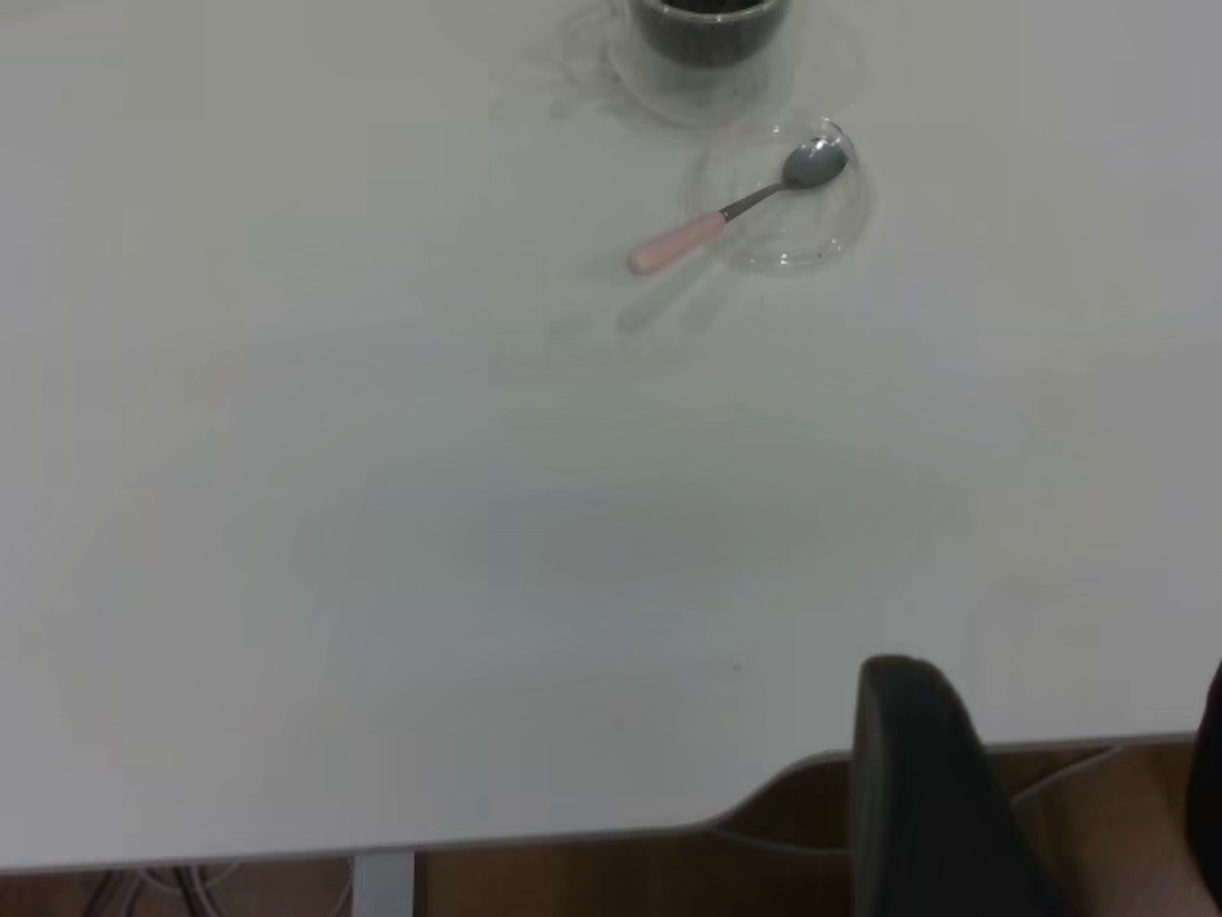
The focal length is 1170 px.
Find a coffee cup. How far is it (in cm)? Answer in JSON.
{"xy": [711, 39], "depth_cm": 54.3}
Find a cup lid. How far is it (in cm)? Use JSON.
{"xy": [812, 234], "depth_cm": 56.0}
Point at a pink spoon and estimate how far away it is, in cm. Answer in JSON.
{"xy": [736, 214], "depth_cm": 56.3}
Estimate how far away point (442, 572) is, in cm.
49.1
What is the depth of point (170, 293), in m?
0.55
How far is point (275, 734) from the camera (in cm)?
46.4
